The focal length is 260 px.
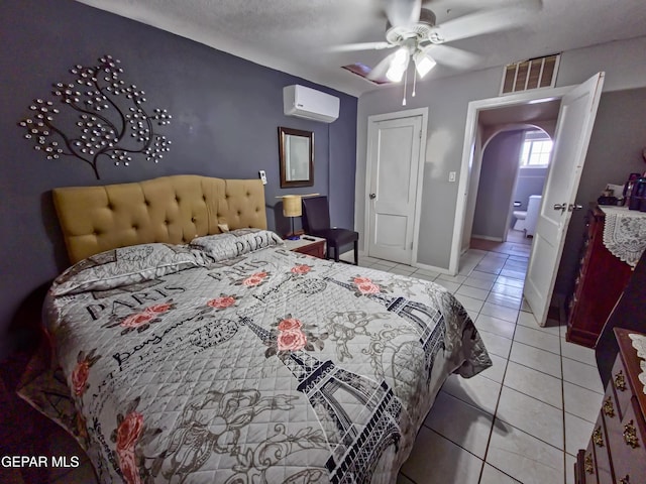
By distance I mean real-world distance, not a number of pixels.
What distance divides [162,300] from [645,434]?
5.74 ft

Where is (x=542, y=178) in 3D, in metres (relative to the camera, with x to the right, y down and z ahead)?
(4.80, -1.38, 5.74)

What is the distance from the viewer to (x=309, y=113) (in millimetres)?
2781

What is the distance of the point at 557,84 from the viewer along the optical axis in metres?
2.33

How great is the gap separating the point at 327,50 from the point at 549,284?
2688 millimetres

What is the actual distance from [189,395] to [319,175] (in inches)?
113

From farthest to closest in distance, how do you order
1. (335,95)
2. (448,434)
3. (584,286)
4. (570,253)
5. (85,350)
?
(335,95), (570,253), (584,286), (448,434), (85,350)

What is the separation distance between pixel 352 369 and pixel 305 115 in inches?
104

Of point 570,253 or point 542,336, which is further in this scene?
point 570,253

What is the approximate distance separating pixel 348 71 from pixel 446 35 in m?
1.07

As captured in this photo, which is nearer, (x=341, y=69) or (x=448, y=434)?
(x=448, y=434)

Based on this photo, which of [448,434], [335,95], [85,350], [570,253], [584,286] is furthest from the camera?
[335,95]

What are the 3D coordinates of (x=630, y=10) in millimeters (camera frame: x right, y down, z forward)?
(1928, -1453, 1648)

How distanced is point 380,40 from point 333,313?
6.91 ft

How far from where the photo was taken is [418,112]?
3.16 m

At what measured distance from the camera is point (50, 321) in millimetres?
1248

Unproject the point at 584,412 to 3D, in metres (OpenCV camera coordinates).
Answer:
(1.45, 0.95, 1.46)

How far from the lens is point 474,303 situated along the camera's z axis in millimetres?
2643

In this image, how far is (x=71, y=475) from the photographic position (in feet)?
3.90

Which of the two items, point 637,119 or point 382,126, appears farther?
point 382,126

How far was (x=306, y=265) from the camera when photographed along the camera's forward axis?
1.82 metres

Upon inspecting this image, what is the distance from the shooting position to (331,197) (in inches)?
141

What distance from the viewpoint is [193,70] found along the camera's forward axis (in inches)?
80.4
